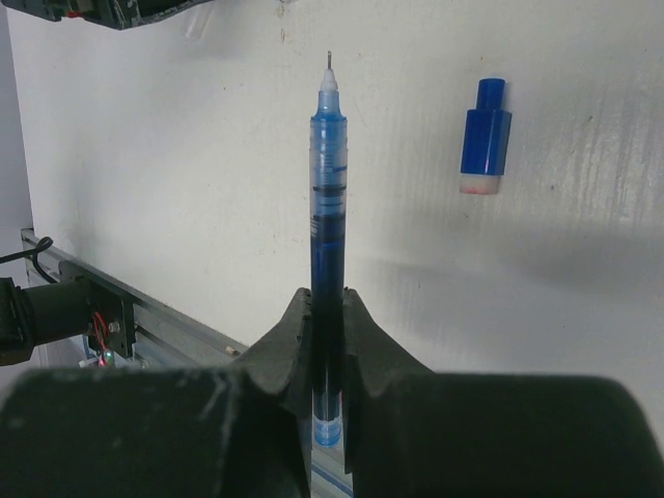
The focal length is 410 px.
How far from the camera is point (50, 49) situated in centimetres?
44.7

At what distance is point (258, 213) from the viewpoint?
0.247m

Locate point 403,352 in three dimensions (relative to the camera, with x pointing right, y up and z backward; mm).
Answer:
(15, -22, -90)

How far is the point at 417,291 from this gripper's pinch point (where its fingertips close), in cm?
5.1

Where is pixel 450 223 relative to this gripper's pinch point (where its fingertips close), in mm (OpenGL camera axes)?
(50, 29, -17)

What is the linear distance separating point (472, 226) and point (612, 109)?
59 millimetres

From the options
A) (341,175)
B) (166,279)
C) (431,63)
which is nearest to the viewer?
(341,175)

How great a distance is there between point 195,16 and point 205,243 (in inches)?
5.93

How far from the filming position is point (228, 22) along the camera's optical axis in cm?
24.0

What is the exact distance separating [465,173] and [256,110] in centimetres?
13.9

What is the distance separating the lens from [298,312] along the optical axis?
0.385ft

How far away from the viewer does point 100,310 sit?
43.3cm

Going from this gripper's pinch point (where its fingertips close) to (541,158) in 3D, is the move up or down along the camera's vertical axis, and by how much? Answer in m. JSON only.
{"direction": "up", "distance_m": 0.051}

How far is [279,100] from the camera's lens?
0.222 m

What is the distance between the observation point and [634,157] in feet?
0.407

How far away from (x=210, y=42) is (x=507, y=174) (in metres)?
0.207

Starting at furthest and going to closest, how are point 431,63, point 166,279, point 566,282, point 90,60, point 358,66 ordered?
1. point 90,60
2. point 166,279
3. point 358,66
4. point 431,63
5. point 566,282

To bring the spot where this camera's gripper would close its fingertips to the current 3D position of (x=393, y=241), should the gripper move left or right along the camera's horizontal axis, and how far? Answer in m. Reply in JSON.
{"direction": "right", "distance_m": 0.029}

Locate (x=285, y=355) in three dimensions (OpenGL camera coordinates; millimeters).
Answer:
(-10, -22, -86)

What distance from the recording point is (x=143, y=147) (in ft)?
1.093

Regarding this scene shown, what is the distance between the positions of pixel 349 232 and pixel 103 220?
327 mm

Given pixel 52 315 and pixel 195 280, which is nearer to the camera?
pixel 195 280

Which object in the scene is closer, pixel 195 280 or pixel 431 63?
pixel 431 63

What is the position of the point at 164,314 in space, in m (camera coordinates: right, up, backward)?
(-0.149, -0.056, -0.354)

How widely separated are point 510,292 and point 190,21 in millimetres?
260

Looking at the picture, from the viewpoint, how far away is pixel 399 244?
184mm

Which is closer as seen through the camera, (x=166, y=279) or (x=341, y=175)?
(x=341, y=175)
